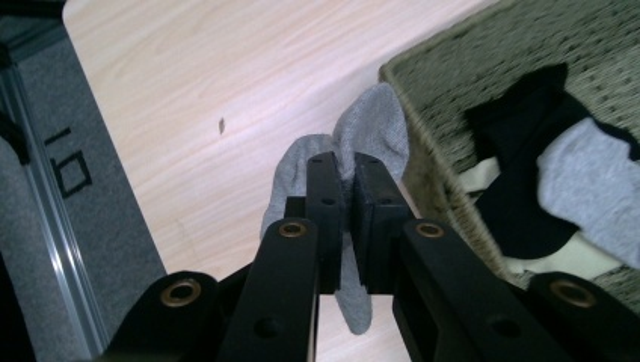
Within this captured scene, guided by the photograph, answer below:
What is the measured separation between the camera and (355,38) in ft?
1.049

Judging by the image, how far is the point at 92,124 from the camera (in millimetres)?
1067

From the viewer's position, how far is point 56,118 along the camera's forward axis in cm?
108.7

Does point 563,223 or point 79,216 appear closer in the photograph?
point 563,223

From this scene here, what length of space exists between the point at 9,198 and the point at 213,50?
3.901 feet

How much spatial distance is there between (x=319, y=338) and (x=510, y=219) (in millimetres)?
190

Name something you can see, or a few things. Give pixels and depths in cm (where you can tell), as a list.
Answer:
- grey sock (378, 128)
- metal rail (38, 196): 106.1 cm

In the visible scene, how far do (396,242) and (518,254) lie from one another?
0.693 ft

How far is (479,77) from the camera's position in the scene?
29.6 cm

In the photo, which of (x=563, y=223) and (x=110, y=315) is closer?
(x=563, y=223)

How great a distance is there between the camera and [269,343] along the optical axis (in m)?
0.048

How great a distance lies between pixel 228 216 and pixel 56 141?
43.62 inches

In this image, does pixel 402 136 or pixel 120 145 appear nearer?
pixel 402 136

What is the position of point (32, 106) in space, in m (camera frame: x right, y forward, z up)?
(-0.977, 1.104, 0.255)

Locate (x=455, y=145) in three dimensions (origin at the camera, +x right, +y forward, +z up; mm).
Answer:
(120, 291, 32)

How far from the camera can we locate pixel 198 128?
1.081 feet

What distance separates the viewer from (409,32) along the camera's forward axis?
314 mm

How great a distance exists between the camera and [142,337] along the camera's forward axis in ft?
0.166
